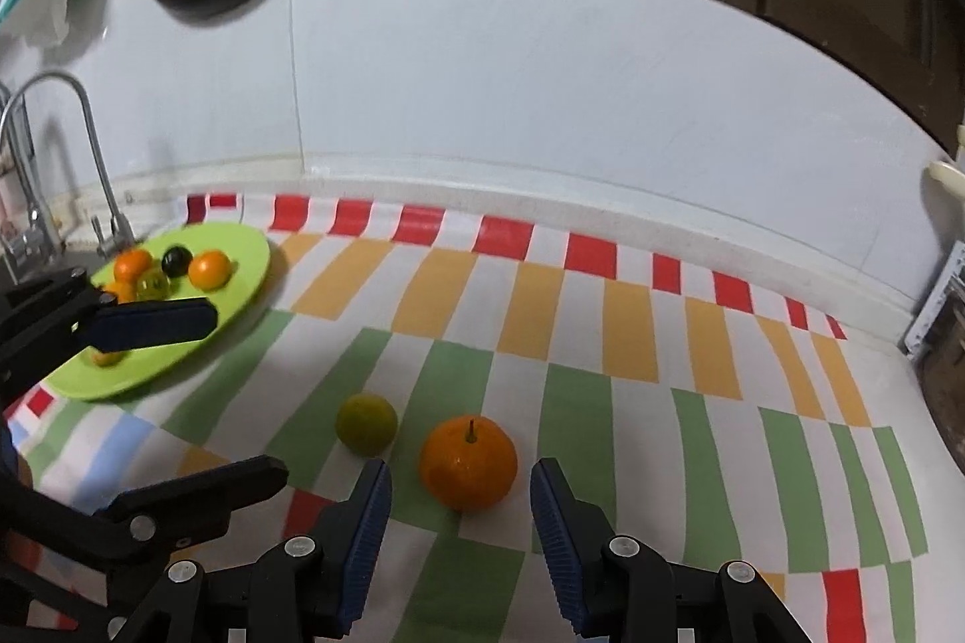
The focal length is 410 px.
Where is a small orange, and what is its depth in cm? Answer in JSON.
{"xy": [467, 464], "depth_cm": 15.6}
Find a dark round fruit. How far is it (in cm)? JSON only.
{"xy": [175, 260], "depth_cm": 27.9}
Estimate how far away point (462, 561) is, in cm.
15.5
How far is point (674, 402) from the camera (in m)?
0.220
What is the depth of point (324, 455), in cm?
18.8
